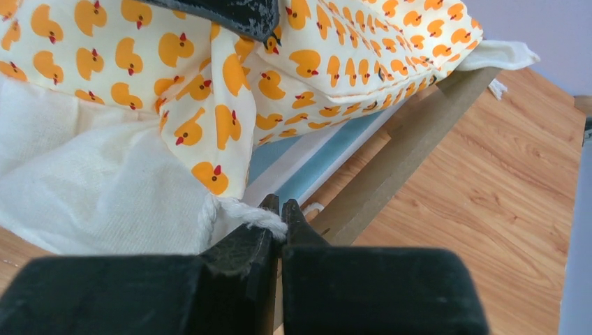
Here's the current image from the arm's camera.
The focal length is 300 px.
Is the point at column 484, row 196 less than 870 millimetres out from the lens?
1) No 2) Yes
2)
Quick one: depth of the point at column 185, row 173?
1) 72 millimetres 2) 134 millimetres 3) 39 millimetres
2)
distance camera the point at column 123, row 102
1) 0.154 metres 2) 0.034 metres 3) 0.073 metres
1)
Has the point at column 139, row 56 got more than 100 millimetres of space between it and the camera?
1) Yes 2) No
1)
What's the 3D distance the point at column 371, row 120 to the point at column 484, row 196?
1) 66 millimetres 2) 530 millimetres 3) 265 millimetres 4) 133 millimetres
3)
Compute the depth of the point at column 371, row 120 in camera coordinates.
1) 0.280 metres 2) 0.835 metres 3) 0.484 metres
1)
